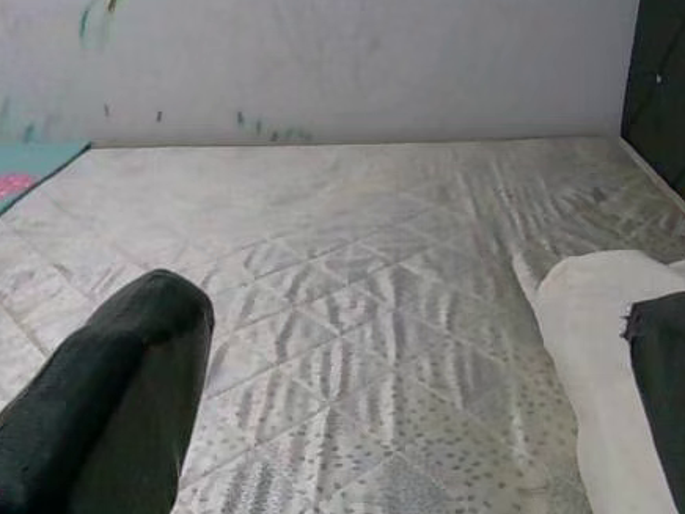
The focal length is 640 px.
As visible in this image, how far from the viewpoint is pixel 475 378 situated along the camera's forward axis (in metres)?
0.708

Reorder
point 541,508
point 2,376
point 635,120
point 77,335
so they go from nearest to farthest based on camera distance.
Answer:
point 77,335, point 541,508, point 2,376, point 635,120

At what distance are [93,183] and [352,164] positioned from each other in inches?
20.19

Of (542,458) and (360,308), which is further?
(360,308)

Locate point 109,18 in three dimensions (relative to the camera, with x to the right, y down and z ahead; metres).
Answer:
(-0.485, -0.495, 1.367)

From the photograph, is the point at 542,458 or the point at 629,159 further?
the point at 629,159

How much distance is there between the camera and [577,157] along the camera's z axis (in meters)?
1.241

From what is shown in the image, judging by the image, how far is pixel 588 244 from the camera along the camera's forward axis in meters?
0.954

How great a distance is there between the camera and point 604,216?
1.030m

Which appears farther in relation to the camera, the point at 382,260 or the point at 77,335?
the point at 382,260

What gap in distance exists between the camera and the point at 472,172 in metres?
1.218

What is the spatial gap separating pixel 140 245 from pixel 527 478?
0.706 m

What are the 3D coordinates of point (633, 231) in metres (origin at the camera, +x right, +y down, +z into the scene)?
(0.453, -0.038, 0.978)

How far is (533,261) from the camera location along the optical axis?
0.924 meters

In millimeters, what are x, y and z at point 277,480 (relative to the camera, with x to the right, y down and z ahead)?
(-61, 210, 595)

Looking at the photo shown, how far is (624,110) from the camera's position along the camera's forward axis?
1.302m

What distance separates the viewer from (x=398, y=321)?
0.813 meters

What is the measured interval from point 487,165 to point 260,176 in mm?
446

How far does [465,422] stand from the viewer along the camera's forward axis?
0.649m

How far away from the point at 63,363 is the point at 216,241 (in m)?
0.980

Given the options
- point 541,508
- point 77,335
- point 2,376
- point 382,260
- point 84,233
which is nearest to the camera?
point 77,335

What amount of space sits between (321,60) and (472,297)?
721mm

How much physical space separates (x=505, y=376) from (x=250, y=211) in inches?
22.80
